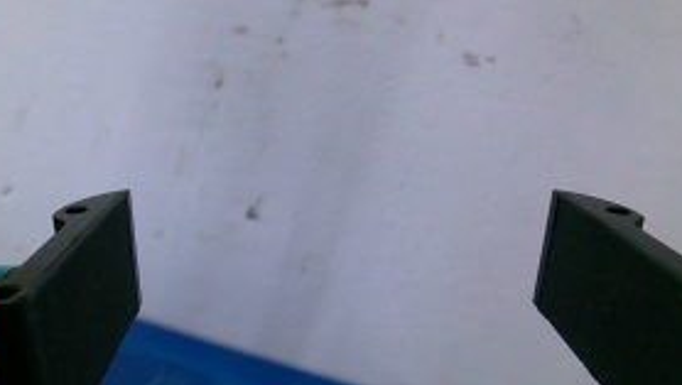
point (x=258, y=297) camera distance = 302 millimeters
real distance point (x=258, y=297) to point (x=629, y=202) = 203 millimeters
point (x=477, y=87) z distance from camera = 285 millimeters
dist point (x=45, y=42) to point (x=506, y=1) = 256 millimeters
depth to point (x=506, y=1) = 281 millimeters
